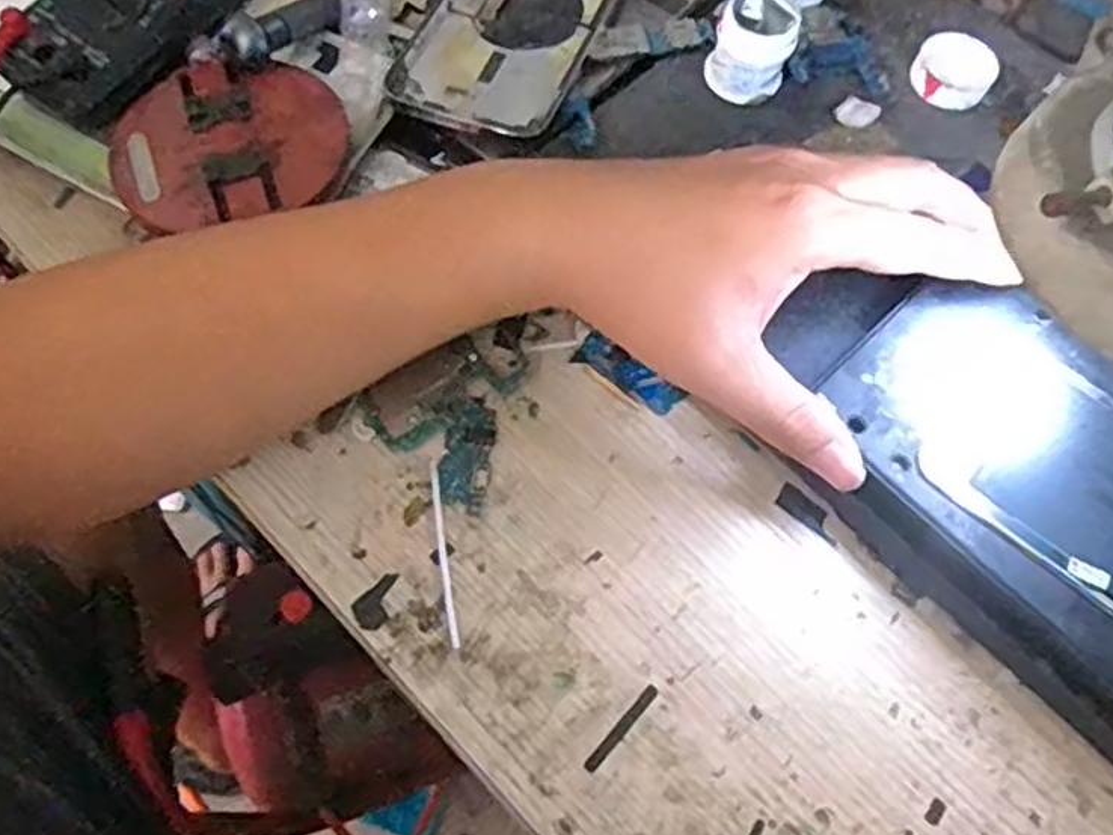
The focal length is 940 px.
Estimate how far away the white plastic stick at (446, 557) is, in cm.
34.8
